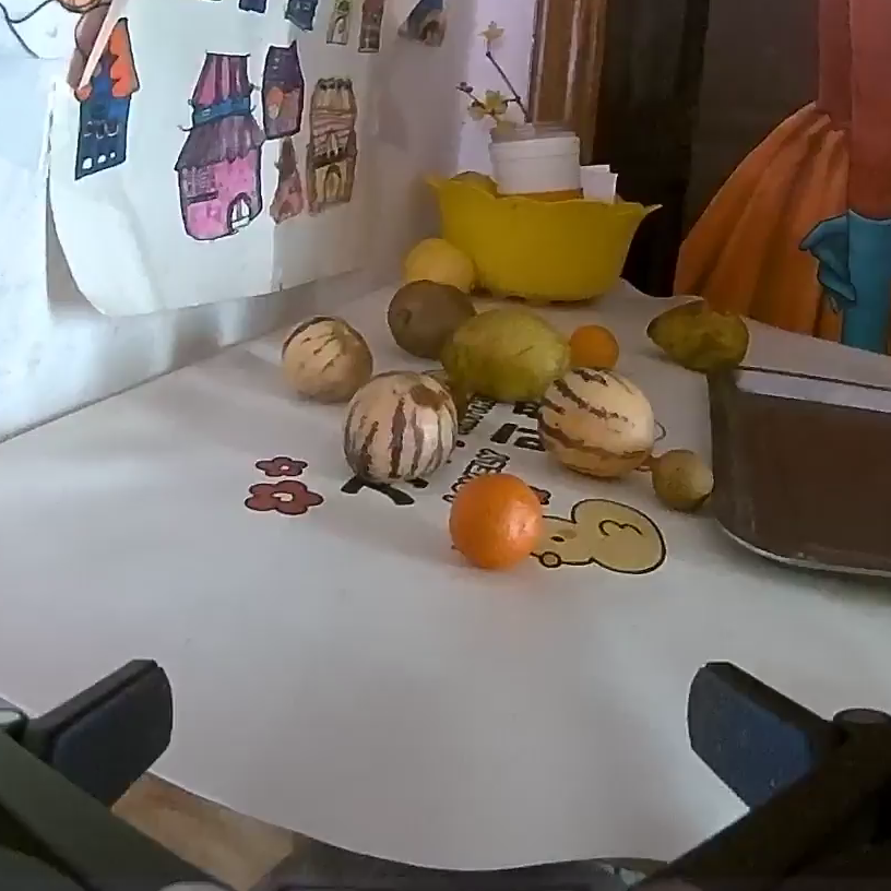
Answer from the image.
Query: To centre the empty metal tray at (882, 480), which direction would be productive to pan, left or right?
Result: right
Query: If the small brown fruit at (682, 477) were pushed sideways toward the image's middle, would it go right or left?
Result: left
Query: To drag the small brown fruit at (682, 477) toward the middle of the image, which side of it do you hold, right or left?
Result: left
Query: To move the empty metal tray at (882, 480) toward the frame edge it is already nearest, should the wrist yaw right or left?
Result: left
